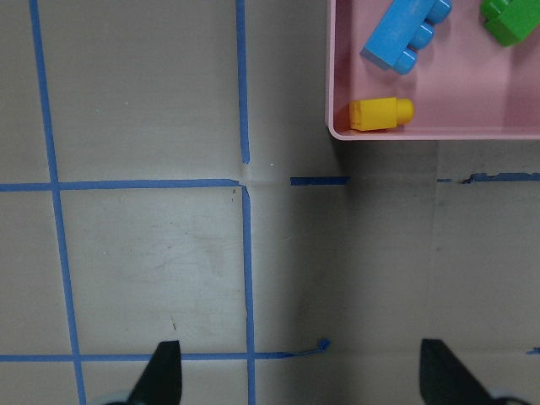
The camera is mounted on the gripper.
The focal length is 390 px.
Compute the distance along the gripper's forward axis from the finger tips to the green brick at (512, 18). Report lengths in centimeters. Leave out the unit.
27.9
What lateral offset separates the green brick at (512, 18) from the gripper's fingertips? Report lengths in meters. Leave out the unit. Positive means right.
0.245
